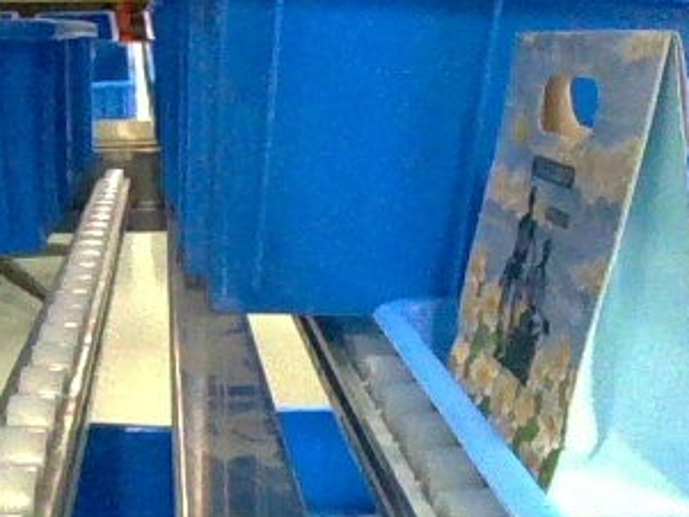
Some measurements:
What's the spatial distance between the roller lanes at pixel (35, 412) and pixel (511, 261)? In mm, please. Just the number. 209
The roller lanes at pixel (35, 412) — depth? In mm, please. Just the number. 389
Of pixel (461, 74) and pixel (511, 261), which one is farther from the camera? pixel (461, 74)
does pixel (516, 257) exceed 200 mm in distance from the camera yes
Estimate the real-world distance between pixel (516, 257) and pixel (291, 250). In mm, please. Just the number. 136
